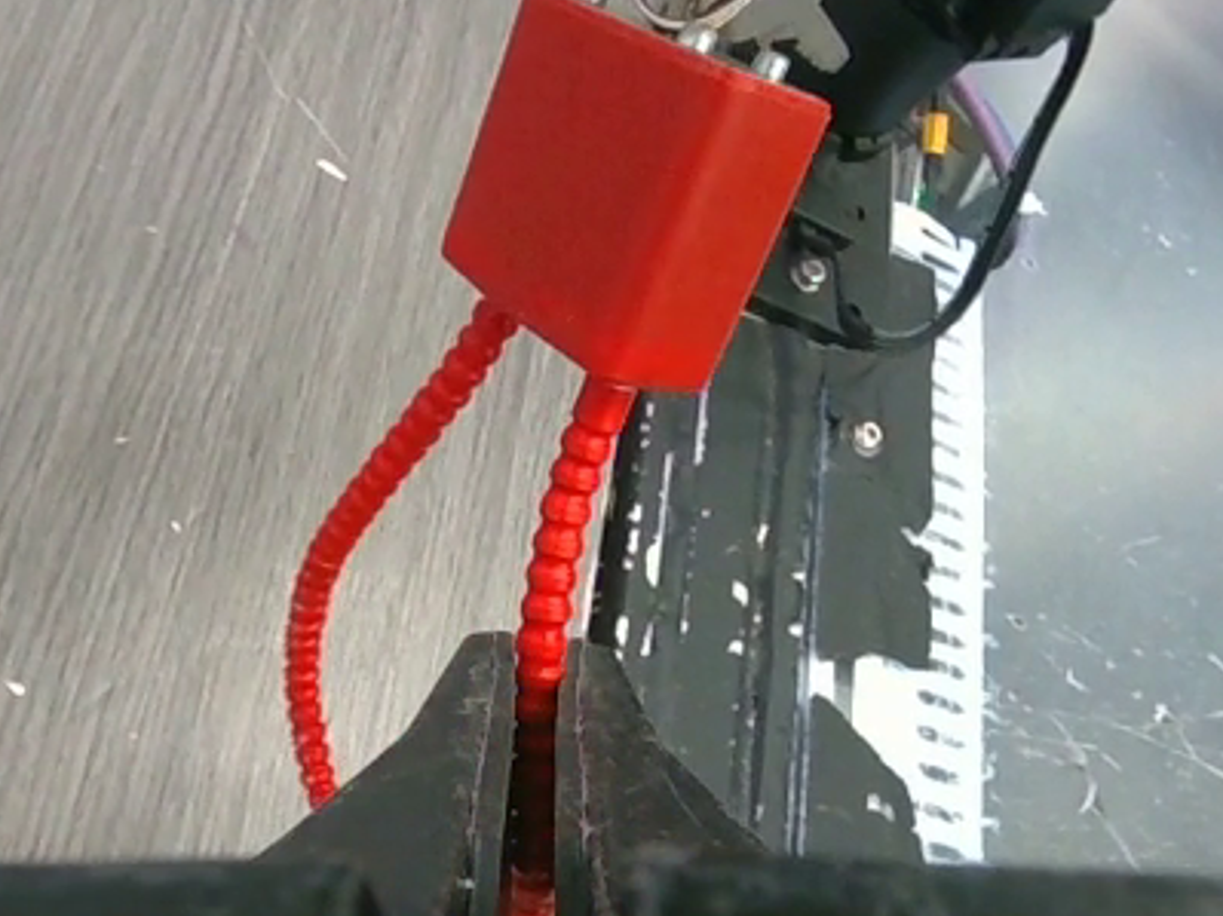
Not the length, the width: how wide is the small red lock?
32 mm

